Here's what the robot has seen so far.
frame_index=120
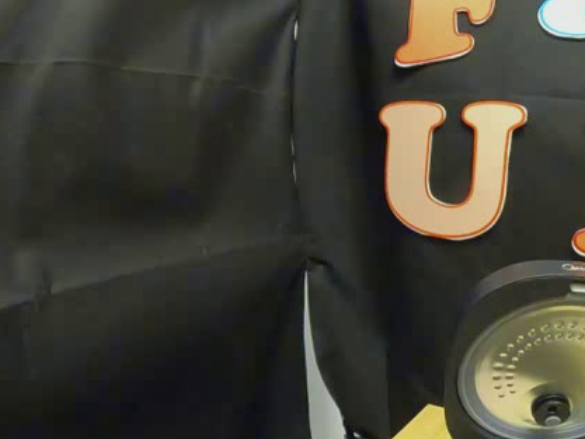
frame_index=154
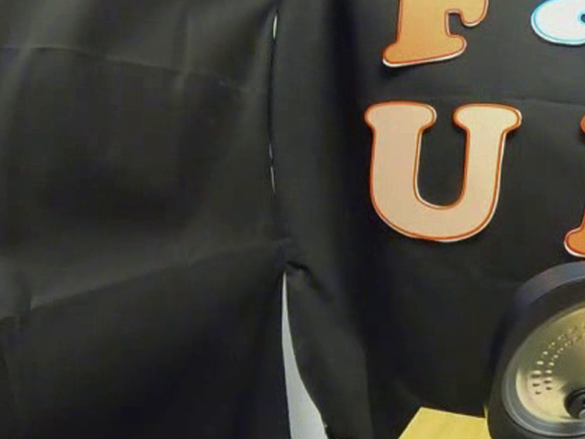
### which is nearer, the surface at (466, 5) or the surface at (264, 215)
surface at (466, 5)

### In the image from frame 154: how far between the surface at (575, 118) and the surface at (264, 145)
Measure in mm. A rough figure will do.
669

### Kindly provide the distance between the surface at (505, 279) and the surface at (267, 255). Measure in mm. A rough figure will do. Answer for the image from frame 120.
725

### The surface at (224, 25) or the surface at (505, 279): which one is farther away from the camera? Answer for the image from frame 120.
surface at (224, 25)

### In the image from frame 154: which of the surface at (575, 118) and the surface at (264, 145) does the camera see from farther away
surface at (264, 145)

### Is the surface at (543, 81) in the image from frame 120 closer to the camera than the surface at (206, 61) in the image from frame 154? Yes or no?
Yes.

